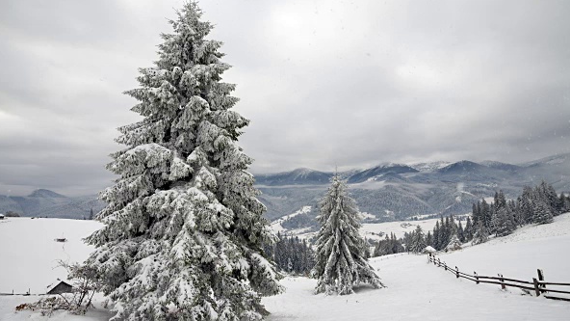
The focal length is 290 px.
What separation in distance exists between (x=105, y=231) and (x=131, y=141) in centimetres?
358

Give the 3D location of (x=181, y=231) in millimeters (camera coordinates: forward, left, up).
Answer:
(9982, 3558, -2450)

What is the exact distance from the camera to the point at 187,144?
12409 millimetres

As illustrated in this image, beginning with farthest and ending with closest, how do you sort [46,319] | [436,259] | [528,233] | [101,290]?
[528,233] > [436,259] > [101,290] > [46,319]

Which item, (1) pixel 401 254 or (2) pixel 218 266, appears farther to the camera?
(1) pixel 401 254

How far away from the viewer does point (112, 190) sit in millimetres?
10705

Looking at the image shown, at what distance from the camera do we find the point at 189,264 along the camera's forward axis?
9.77m

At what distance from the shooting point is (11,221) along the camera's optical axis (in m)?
75.6

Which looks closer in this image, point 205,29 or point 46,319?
point 46,319

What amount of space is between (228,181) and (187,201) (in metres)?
2.33

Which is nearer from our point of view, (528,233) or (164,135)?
(164,135)

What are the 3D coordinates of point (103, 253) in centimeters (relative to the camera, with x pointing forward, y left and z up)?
(1054, 658, -335)

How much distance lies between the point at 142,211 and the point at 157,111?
4099mm

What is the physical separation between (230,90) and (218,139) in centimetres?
286

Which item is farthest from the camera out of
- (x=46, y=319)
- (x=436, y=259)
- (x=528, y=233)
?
(x=528, y=233)

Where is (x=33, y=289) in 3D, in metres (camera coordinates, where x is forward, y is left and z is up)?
(49.03, 42.50, -21.78)

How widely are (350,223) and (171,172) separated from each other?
2235 cm

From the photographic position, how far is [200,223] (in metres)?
10.4

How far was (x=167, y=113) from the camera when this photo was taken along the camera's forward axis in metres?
12.3

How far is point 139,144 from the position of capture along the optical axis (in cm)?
1191

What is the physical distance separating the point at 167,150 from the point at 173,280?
467 centimetres

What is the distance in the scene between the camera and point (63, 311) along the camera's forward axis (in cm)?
1057

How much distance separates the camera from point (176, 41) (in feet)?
41.9
